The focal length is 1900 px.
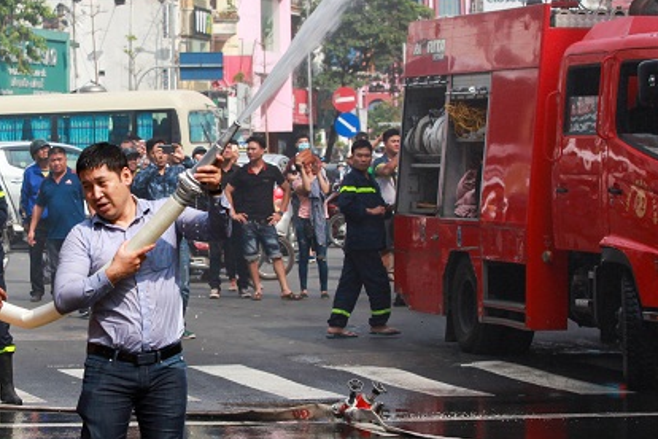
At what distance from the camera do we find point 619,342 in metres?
16.2

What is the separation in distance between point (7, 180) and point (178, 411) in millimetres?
31266

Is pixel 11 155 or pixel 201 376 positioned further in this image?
pixel 11 155

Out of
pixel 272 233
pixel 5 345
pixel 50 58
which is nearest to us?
pixel 5 345

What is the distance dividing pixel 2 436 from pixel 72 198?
9.11 metres

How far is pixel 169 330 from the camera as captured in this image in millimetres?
7674

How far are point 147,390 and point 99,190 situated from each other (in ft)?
2.72

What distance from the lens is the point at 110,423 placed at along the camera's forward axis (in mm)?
7585

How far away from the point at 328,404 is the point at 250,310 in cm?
925

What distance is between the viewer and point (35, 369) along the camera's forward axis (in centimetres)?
1694

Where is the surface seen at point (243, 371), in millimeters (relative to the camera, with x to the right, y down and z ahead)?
(-752, 1343, 16844)

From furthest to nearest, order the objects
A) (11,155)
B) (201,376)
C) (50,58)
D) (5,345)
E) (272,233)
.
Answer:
(50,58) > (11,155) > (272,233) > (201,376) > (5,345)

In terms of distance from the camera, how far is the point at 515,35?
54.4 feet

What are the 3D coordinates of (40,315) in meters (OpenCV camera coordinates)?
(-1.21, 0.41, 7.96)

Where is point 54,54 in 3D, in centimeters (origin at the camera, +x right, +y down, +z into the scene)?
(-1028, -618, 7093)

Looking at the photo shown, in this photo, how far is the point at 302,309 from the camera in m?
23.3

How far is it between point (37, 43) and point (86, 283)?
5837 cm

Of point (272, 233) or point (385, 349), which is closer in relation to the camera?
point (385, 349)

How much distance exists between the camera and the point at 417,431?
12.7 meters

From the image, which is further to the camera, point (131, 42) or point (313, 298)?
point (131, 42)

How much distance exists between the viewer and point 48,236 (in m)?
21.8

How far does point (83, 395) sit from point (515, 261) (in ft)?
29.9

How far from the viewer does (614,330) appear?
15494 mm
